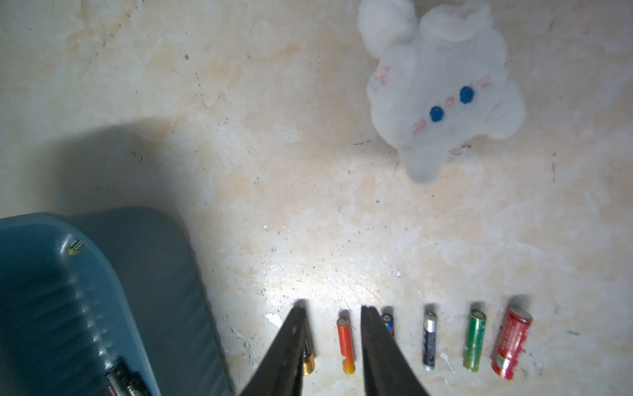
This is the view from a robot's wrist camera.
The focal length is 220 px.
Query: How far from the tips of my gripper is the orange battery, in centimetres?
Result: 10.4cm.
